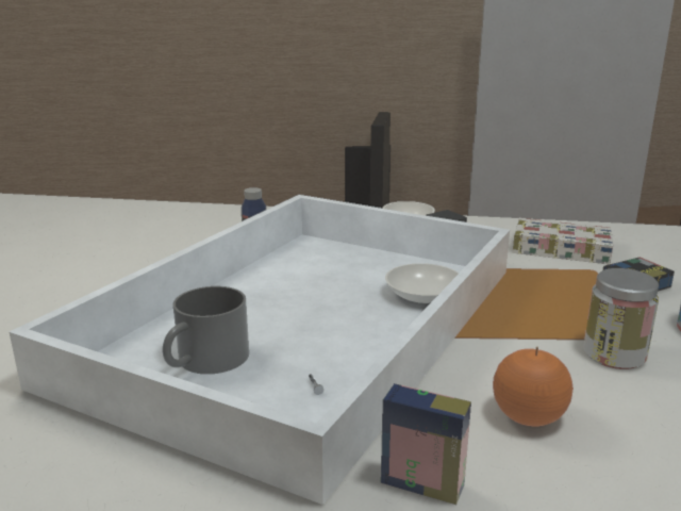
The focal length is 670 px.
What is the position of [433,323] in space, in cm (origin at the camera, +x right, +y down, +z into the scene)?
(11.2, 8.1, 79.4)

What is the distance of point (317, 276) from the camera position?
1070 mm

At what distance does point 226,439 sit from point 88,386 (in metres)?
0.179

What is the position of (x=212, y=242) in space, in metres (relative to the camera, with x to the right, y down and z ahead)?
(-0.194, -0.020, 1.018)

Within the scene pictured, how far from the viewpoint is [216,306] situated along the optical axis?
861mm

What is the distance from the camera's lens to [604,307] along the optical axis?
794mm

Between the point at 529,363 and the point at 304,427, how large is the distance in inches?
9.89

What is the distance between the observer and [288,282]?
41.25 inches

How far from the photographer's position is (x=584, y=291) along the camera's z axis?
3.348 ft

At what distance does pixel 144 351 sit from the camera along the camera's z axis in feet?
2.797

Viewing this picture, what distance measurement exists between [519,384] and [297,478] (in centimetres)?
24.4

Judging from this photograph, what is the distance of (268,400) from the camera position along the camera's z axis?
750 mm

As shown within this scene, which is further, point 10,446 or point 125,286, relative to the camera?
point 125,286

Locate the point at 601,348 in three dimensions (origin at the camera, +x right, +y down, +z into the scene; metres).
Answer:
(0.324, 0.115, 0.811)

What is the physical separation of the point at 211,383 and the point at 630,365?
0.508m

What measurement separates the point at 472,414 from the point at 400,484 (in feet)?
0.482

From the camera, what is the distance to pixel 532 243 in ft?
3.794

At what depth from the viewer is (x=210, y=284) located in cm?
103.2

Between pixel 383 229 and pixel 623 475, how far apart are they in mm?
619
